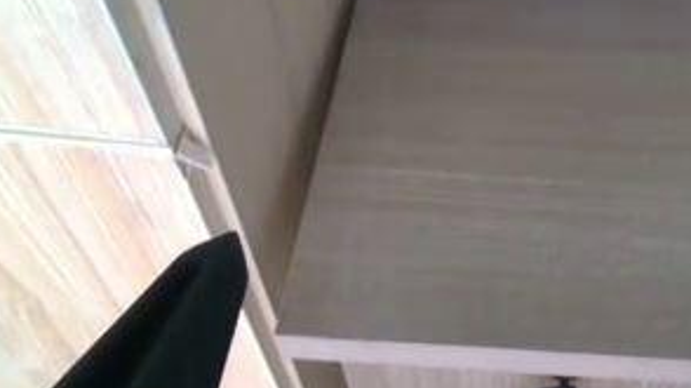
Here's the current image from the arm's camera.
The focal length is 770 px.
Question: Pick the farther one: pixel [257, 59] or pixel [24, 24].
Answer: Pixel [257, 59].

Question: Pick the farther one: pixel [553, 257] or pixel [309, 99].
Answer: Pixel [309, 99].

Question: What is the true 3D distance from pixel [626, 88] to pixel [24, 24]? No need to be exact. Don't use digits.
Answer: Thirty-eight centimetres.

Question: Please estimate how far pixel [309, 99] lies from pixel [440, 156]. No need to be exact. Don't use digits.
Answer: Eleven centimetres.

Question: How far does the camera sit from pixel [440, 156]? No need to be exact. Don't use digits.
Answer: Fifty-two centimetres.

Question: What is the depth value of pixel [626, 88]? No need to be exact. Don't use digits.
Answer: Fifty-four centimetres.

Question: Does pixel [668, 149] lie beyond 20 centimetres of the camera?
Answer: Yes.

